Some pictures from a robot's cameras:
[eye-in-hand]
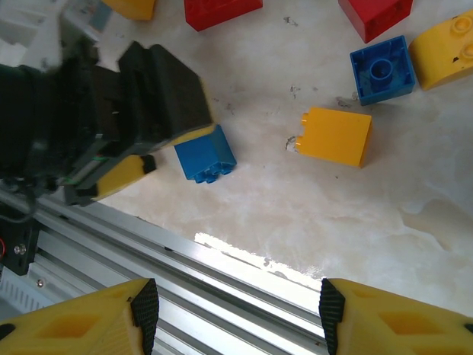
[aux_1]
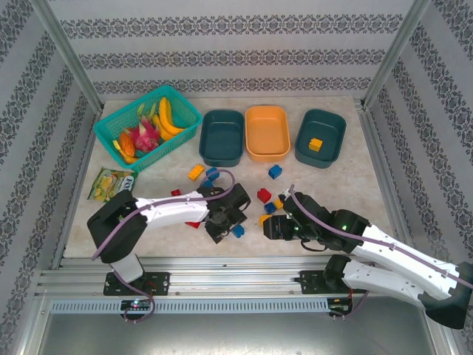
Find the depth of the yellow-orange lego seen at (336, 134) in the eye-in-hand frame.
It's 0.186 metres away.

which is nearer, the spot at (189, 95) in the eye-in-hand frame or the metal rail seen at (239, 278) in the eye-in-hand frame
the spot at (189, 95) in the eye-in-hand frame

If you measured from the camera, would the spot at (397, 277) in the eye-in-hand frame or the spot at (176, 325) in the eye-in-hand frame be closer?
That would be the spot at (397, 277) in the eye-in-hand frame.

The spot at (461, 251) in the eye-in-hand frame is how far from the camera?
The camera is 0.183 metres from the spot at (461, 251) in the eye-in-hand frame.

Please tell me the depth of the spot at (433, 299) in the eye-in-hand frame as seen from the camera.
That's 0.188 metres.

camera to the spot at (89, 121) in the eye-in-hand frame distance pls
Roughly 0.144 metres from the viewpoint.

